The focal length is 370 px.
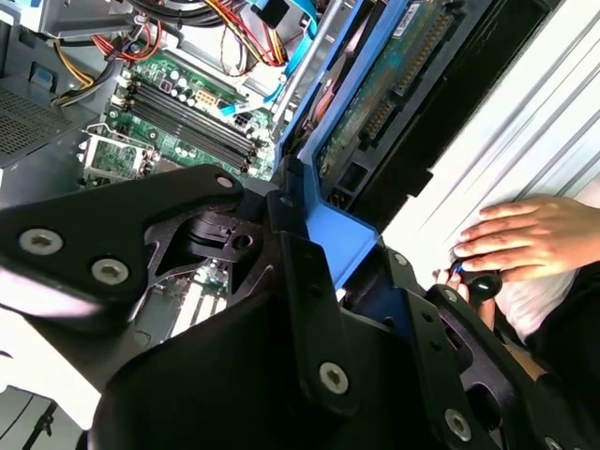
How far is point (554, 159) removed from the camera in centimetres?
42.5

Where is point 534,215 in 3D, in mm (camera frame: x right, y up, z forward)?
(277, 9, 432)

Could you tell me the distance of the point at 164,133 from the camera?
395mm

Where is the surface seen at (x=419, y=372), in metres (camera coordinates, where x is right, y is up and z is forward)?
(0.026, -0.032, 0.079)

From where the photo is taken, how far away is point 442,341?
0.091m

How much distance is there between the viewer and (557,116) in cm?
40.1

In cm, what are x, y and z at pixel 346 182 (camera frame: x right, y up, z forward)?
(1.8, 1.5, 13.8)

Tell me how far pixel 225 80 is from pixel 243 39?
0.084 meters

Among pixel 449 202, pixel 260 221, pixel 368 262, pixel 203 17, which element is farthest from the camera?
pixel 449 202

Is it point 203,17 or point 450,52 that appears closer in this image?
point 450,52

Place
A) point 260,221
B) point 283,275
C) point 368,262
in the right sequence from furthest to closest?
point 368,262
point 260,221
point 283,275

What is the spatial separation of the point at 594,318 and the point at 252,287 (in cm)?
83.6

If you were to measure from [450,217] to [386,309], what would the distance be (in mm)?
396

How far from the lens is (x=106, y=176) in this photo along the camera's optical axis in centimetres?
41.7

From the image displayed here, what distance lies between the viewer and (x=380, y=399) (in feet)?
0.240

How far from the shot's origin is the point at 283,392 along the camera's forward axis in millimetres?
66

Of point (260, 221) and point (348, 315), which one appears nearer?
point (348, 315)

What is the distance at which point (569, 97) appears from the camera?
391 millimetres

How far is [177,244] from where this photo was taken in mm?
104

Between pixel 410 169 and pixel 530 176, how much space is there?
1.267ft

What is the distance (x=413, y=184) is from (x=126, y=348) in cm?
10.6

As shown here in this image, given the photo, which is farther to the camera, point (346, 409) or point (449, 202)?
point (449, 202)

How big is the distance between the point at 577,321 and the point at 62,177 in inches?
35.27
